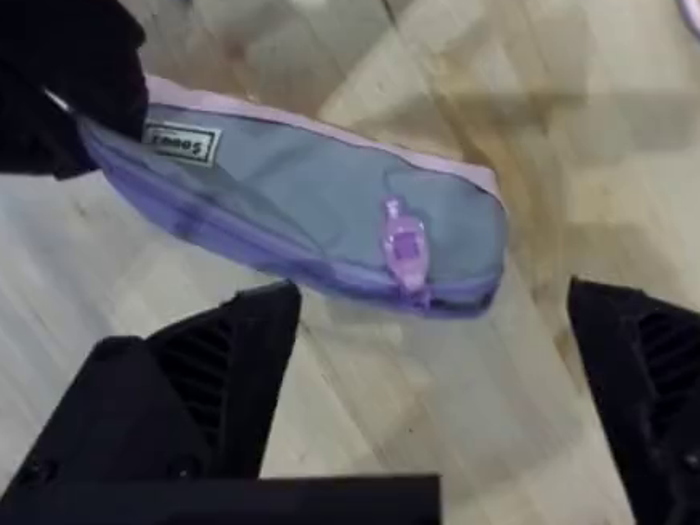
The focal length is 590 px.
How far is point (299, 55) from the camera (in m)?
0.319
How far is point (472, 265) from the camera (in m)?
0.256
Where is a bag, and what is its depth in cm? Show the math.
Location: (365, 217)
Endpoints: (82, 138), (502, 256)
Size in the image = √((502 − 82)² + (256 − 138)²) = 436 px
Real size ≈ 18.4 cm
Depth = focal length × real size / size in the image = 590 × 18.4 / 436 = 24.9 cm
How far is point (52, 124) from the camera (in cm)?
23.2
